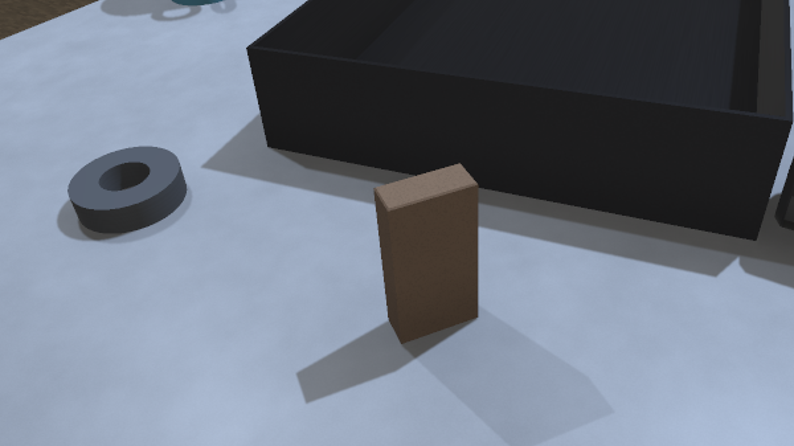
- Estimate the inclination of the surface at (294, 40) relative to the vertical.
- roughly 0°
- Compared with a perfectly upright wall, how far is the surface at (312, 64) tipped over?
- roughly 1°
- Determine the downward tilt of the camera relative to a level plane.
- roughly 39°
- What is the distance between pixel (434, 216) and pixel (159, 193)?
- roughly 207 mm
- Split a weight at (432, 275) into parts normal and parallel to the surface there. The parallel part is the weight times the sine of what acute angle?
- roughly 90°
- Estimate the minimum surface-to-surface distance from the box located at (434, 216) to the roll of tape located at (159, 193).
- roughly 172 mm
